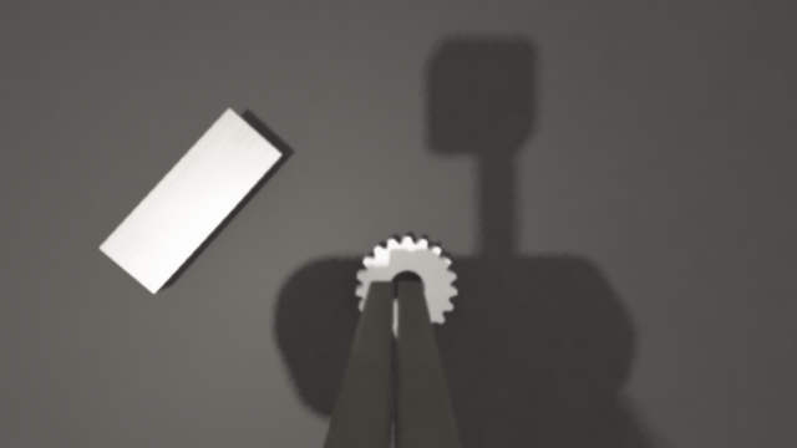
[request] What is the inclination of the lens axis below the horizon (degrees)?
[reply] 85
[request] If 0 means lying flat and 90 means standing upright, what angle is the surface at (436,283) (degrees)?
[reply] 0
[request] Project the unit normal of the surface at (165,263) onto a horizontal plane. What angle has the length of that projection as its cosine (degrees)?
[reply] 90
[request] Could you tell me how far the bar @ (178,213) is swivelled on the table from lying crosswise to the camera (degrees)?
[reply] 48
